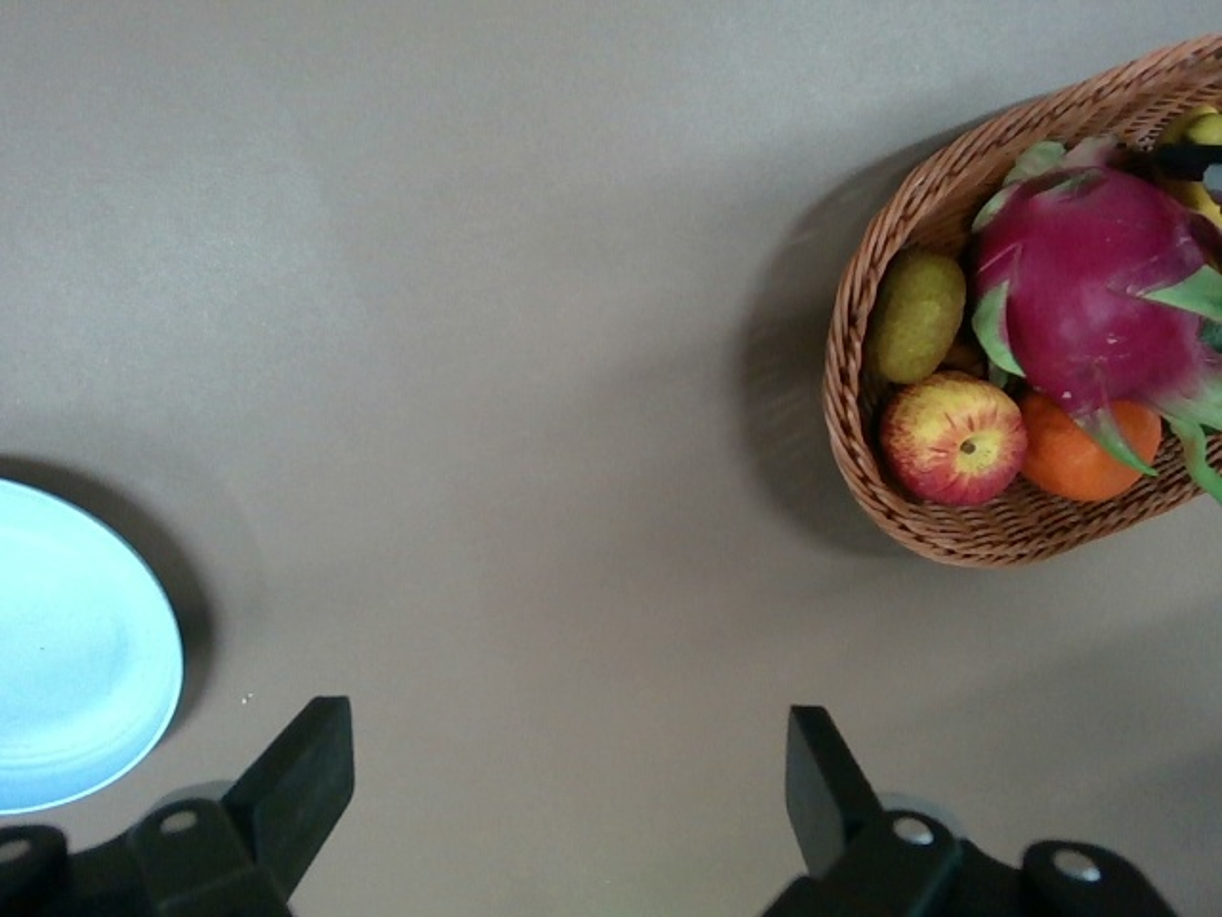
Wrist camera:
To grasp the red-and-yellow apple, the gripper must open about 7 centimetres.
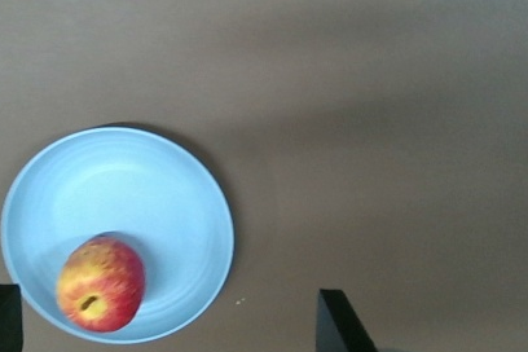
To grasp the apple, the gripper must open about 7 centimetres.
